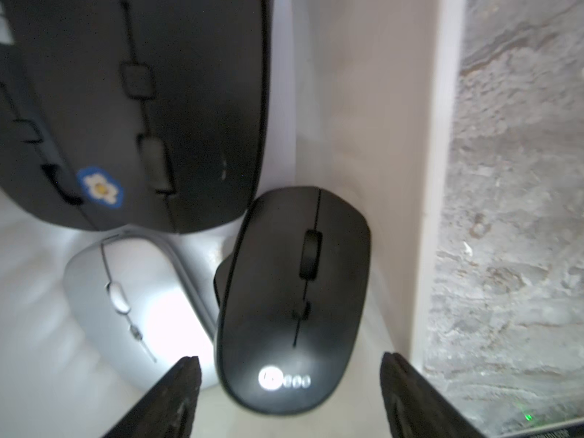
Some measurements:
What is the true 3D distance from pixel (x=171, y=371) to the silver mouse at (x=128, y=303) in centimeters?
5 cm.
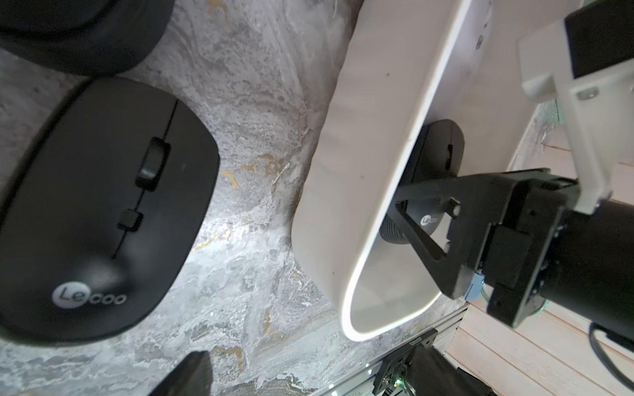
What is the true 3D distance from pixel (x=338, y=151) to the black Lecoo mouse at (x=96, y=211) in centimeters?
10 cm.
